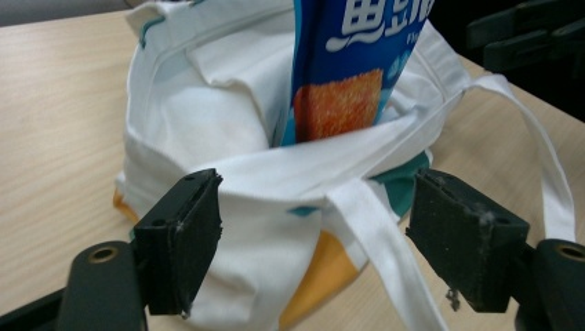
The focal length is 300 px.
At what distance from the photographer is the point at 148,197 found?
17.5 cm

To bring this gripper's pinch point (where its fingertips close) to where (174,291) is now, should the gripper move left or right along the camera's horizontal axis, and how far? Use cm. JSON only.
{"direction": "left", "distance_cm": 3.6}

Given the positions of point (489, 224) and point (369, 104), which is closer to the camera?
point (489, 224)

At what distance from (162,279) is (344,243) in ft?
0.519

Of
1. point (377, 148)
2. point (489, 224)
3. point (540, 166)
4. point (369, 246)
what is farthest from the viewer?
point (540, 166)

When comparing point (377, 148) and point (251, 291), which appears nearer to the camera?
point (251, 291)

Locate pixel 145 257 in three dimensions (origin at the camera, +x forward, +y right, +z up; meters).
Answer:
(0.066, -0.032, -0.020)

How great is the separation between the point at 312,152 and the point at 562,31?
0.828ft

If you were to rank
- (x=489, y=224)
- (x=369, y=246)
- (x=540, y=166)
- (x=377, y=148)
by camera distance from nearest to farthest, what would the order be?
(x=489, y=224), (x=369, y=246), (x=377, y=148), (x=540, y=166)

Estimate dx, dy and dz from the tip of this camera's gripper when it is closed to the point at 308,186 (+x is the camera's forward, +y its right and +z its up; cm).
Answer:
(6.9, 0.0, -0.5)

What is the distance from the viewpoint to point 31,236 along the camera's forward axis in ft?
0.626

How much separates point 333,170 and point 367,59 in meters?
0.072

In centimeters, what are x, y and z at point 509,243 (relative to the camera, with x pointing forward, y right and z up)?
(6.6, 4.8, -1.7)

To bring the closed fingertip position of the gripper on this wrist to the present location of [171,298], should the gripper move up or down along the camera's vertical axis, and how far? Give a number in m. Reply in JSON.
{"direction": "down", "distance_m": 0.023}

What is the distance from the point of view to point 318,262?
0.196 m

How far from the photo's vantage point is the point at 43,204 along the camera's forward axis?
206mm

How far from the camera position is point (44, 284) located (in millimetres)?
175

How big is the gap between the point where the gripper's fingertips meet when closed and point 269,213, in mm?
68

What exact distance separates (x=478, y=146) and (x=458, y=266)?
328 millimetres

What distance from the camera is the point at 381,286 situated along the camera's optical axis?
0.212 meters

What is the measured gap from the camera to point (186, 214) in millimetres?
72

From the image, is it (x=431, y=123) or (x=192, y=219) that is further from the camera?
(x=431, y=123)

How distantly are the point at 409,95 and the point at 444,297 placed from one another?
185 mm

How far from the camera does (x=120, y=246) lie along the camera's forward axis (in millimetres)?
66

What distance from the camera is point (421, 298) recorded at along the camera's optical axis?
142mm

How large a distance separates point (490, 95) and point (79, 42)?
546 mm

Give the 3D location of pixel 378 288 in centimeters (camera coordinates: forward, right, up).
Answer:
(21.1, 6.1, -8.7)
